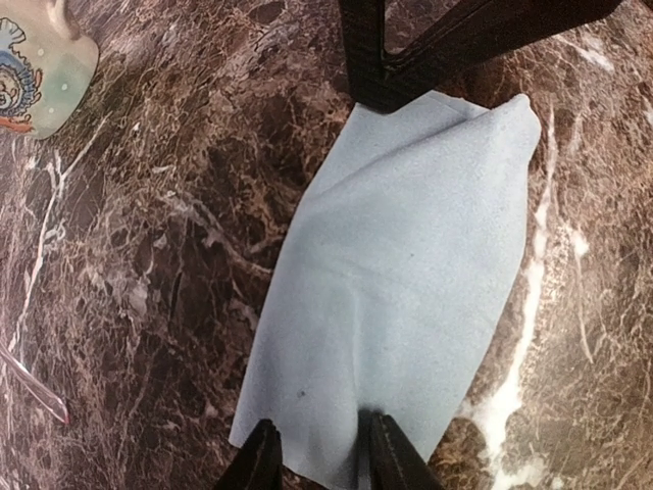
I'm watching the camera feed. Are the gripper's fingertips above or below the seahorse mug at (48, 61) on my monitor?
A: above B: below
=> B
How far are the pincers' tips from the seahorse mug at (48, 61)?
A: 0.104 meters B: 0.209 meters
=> B
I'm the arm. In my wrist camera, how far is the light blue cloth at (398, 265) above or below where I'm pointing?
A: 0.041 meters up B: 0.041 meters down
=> A
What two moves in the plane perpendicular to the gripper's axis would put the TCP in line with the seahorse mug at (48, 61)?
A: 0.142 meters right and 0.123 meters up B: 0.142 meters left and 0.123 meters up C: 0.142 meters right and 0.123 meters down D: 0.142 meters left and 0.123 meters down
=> B
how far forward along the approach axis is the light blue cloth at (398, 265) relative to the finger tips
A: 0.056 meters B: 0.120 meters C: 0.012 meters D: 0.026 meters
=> D
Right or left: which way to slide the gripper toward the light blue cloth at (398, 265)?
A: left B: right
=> B
